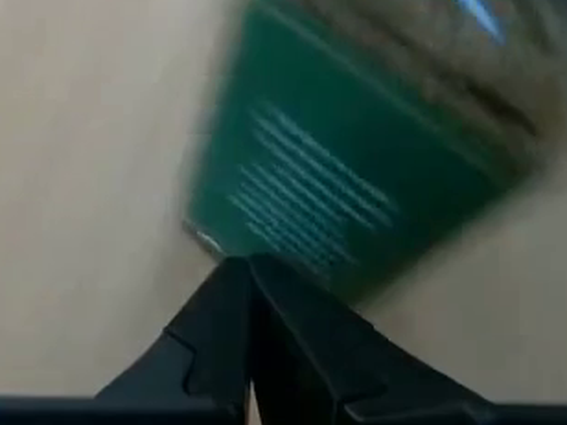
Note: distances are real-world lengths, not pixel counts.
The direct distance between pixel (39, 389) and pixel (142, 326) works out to 5.1 centimetres.
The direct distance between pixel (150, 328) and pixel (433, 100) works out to 18.8 centimetres.
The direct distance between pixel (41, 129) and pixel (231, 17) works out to 14.1 centimetres.
